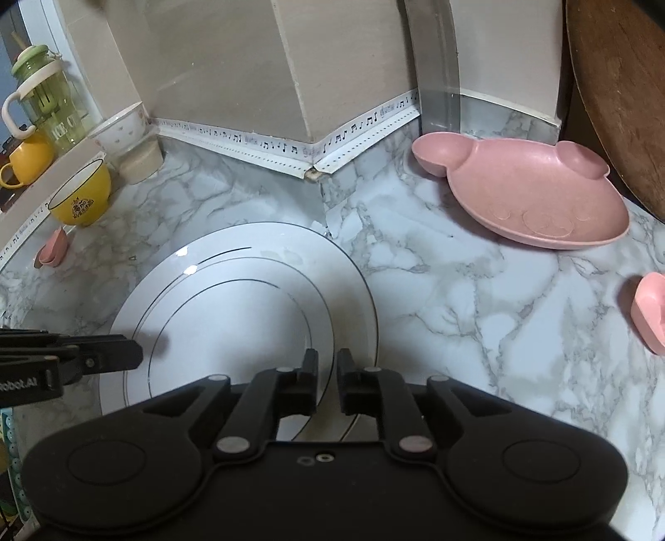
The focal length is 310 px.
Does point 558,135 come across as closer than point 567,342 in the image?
No

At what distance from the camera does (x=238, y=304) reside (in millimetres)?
201

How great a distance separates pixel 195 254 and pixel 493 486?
0.248 meters

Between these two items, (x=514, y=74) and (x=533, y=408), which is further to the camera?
(x=514, y=74)

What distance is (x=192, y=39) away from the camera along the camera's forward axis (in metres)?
0.209

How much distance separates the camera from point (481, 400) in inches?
2.88

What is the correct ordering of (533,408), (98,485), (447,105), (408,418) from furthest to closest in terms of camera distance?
(447,105)
(533,408)
(408,418)
(98,485)

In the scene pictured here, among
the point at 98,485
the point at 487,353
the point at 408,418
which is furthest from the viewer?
the point at 487,353

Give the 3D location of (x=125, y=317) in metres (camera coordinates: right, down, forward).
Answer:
(-0.153, 0.026, 0.200)

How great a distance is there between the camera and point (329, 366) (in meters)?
0.152

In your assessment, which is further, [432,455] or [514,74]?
[514,74]

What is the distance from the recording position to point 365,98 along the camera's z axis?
0.237m

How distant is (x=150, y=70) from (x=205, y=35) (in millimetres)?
221

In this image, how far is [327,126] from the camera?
0.740 feet

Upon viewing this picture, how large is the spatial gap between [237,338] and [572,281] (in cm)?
25.3

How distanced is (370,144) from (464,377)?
0.199m

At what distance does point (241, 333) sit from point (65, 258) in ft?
1.343

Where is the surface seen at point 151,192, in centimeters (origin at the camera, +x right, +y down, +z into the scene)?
(-26.5, -13.7, 40.4)

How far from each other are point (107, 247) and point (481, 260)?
0.435m

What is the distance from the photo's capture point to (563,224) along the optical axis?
0.218 m

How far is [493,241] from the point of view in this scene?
22.8cm

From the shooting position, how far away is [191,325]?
20.0cm

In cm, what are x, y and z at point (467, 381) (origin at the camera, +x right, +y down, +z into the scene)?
(8.6, 6.0, 16.7)
